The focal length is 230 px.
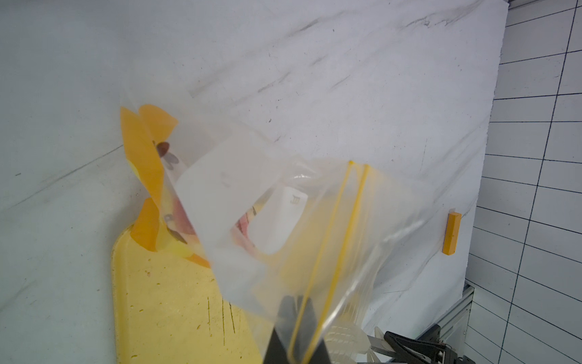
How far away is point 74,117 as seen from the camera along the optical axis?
171 millimetres

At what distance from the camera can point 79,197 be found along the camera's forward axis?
0.594 ft

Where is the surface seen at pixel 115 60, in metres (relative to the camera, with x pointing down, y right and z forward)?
(-0.088, -0.136, 0.176)

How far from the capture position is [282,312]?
83mm

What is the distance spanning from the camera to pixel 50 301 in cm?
18.4

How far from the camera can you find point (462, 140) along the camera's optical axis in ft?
1.63

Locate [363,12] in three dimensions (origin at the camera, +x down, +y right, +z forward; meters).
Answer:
(-0.205, 0.093, 0.291)

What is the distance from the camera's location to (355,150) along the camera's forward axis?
33.1cm

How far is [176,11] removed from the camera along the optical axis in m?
0.19

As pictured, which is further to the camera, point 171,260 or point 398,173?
point 398,173

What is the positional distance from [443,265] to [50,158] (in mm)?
706

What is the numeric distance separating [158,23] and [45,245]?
185mm

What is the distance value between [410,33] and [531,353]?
78.7 cm

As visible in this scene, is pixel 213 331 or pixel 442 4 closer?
pixel 213 331

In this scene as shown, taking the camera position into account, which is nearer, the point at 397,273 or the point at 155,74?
the point at 155,74

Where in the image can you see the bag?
[238,191]

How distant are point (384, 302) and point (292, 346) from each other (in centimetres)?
45.5

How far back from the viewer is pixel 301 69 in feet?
0.86
